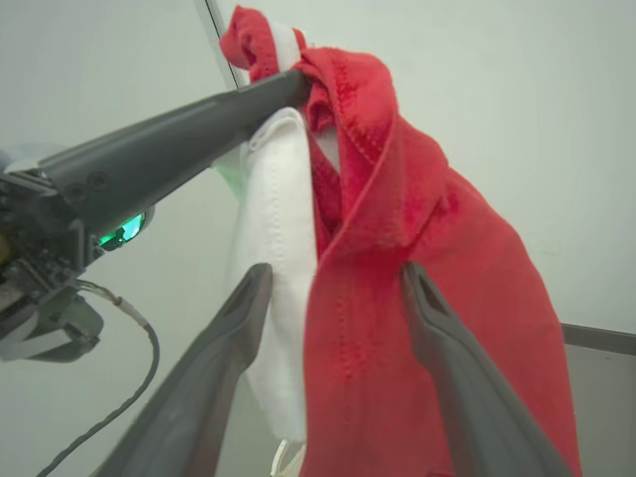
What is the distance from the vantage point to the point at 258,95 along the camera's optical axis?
12.1 centimetres

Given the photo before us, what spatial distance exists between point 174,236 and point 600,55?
30.42 inches

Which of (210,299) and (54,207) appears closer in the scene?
(54,207)

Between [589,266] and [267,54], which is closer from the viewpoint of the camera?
[267,54]

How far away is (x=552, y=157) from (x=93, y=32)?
77.6cm

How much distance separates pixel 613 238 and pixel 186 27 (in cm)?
89.2

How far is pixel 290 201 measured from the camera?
4.41 inches

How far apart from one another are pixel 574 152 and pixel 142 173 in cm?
56.9

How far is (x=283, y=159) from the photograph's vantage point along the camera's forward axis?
116 mm

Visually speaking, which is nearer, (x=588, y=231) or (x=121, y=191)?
(x=121, y=191)

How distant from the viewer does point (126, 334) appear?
2.073 feet

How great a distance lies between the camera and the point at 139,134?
0.105m

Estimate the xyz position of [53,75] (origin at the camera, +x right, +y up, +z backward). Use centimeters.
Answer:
(-40.9, 25.2, -54.0)

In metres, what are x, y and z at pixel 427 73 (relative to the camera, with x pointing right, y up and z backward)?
(0.183, 0.276, -0.541)

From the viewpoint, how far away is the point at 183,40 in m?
0.713

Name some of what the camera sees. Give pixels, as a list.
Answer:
- hanging garment (389,219)

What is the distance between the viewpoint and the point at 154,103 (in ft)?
2.207

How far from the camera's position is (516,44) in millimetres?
445
